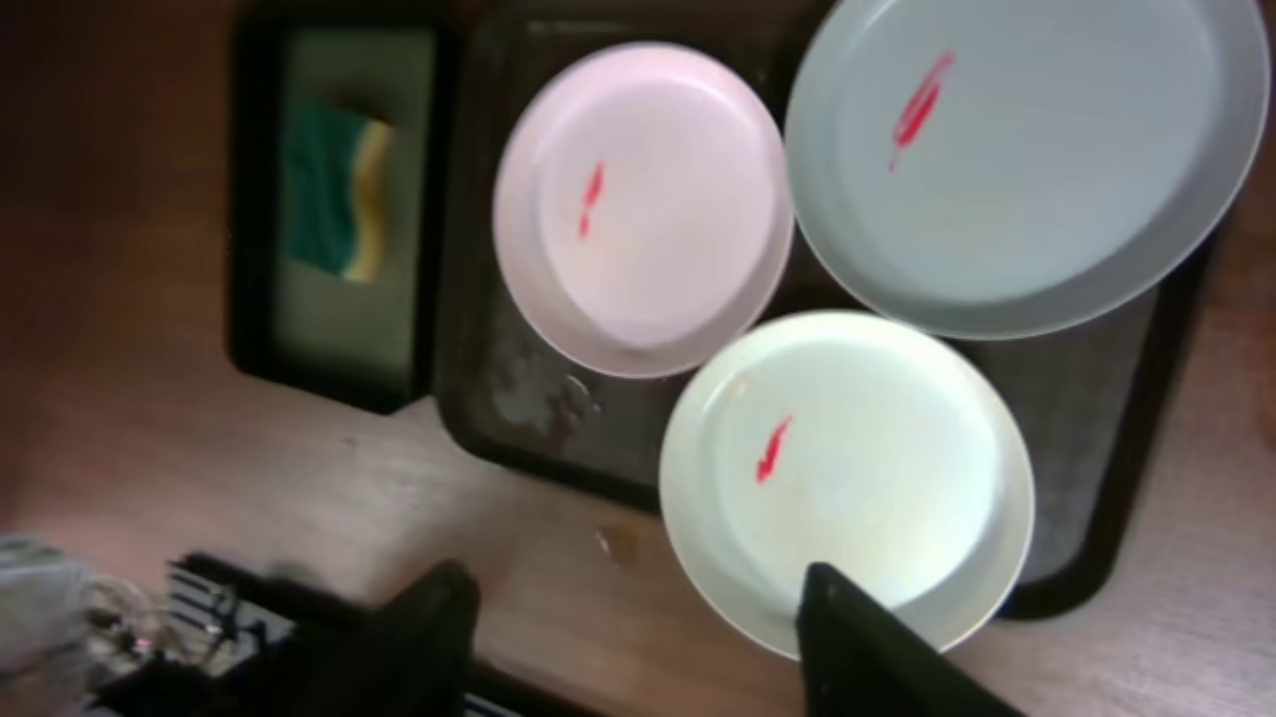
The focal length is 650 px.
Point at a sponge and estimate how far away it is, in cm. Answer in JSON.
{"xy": [333, 138], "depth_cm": 44.8}
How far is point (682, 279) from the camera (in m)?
0.386
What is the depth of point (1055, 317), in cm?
30.1
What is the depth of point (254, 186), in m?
0.496
